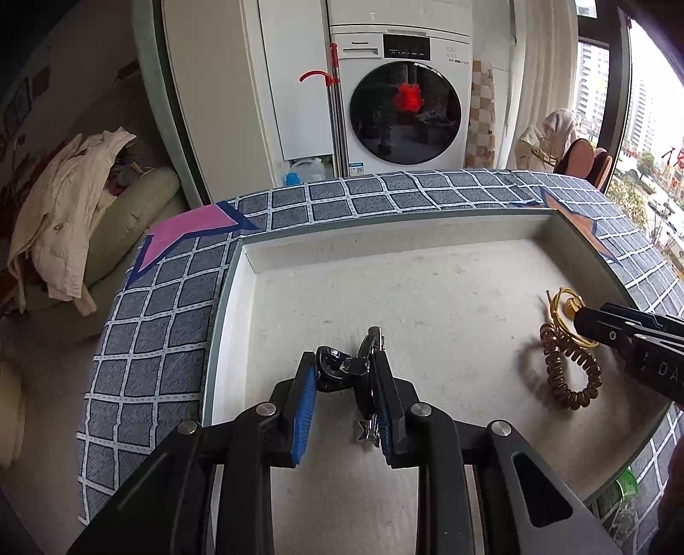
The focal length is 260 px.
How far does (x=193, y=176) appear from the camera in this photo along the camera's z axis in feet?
2.580

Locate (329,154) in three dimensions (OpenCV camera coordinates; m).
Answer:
(-0.072, -0.629, 1.086)

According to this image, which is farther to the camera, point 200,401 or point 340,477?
point 200,401

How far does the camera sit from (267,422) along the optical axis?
0.225 feet

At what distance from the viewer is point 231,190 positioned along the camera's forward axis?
2.787 feet

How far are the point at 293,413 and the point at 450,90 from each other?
4.164ft

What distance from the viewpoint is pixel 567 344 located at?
0.396ft

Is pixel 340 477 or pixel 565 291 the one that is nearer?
pixel 340 477

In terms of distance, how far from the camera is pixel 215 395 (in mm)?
112

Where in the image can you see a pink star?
[188, 231]

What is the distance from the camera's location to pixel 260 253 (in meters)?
0.190

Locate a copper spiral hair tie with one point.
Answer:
(573, 367)

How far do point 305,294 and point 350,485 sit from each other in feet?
0.417

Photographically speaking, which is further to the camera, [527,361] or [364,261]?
[364,261]

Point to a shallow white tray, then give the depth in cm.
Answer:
[385,239], 19.7 cm

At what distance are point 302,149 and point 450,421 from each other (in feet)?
4.024

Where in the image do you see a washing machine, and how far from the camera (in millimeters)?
(406, 103), 876 millimeters

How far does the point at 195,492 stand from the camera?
0.043 metres

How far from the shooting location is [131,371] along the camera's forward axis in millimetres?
153

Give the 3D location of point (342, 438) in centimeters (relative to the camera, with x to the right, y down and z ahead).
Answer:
(-0.1, 7.4, 11.9)

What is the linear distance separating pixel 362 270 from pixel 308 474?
14.1cm
